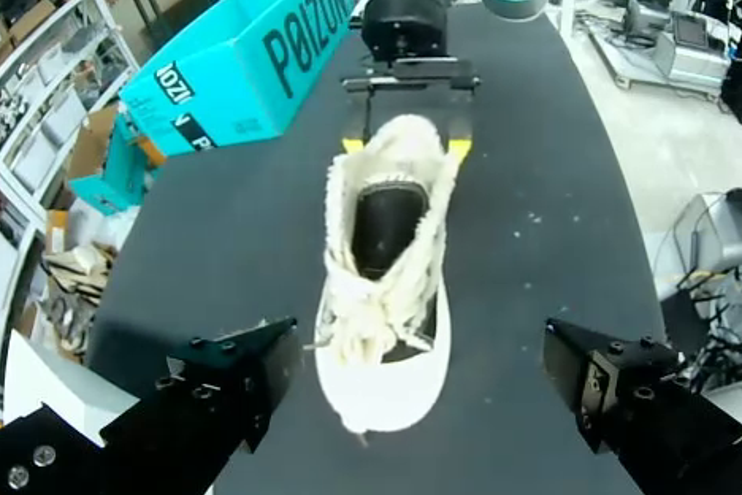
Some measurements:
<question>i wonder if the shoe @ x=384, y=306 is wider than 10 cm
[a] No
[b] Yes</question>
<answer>a</answer>
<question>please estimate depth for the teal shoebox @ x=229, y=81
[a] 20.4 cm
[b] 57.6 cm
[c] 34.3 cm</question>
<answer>c</answer>
